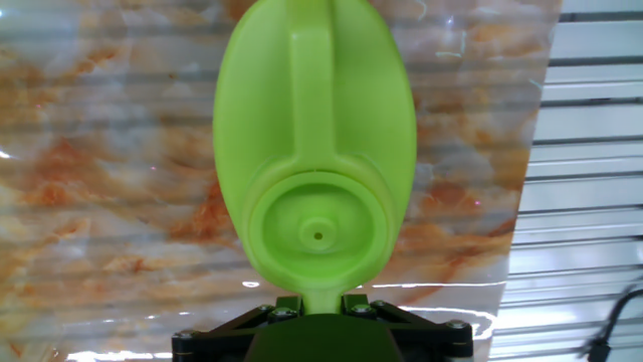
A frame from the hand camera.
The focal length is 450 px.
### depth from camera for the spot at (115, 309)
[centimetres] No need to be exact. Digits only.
50

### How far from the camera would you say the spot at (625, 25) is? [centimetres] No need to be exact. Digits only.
42

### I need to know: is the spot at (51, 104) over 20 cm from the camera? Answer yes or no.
yes

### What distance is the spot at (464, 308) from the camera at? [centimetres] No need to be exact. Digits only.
54

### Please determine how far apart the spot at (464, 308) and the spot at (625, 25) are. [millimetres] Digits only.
335

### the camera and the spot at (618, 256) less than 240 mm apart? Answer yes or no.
no

